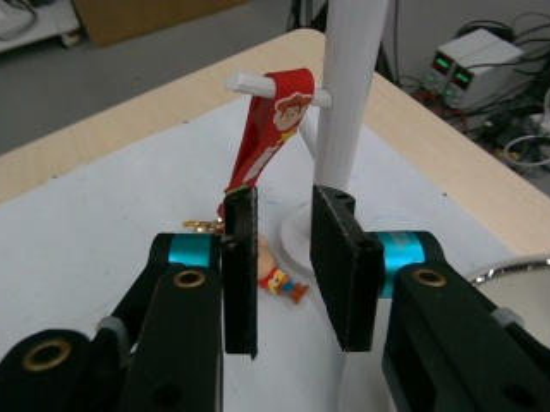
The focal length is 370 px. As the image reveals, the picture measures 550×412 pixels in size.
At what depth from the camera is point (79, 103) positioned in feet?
4.449

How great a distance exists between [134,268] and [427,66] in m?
1.489

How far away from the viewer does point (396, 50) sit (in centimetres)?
152.2

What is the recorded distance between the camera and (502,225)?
0.297 meters

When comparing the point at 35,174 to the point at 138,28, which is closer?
the point at 35,174

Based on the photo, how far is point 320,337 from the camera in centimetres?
23.7

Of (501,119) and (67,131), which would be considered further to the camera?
(501,119)

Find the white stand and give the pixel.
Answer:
(346, 95)

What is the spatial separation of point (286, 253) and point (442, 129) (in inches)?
8.17

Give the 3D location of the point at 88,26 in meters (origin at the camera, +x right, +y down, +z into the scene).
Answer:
(-0.786, -0.758, 1.509)

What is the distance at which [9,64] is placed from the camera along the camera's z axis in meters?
1.508

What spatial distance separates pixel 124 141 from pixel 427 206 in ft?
0.926

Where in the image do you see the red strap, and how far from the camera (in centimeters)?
(270, 136), 15.1 centimeters

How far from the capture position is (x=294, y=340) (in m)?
0.236

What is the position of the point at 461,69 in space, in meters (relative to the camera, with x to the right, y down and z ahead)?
(0.570, -0.420, 1.185)

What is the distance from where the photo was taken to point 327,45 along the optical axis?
144 millimetres

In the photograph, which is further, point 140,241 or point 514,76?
point 514,76

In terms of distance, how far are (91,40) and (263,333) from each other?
1722 mm

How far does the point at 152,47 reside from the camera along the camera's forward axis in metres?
1.552
